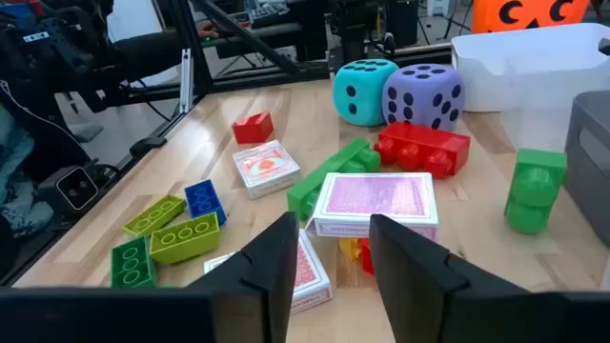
<question>Work out how far the green plastic brick seen at (540, 167) is from the camera's viewpoint. Tell me briefly.</question>
<answer>Maybe 23.3 cm.</answer>
<question>From the image, estimate how long the green plastic brick seen at (540, 167) really is. Tell me briefly.</question>
<answer>About 6.8 cm.</answer>
<question>How much distance separates the camera from the long green brick seen at (162, 212)? Tell me briefly.</question>
<answer>About 34.3 cm.</answer>
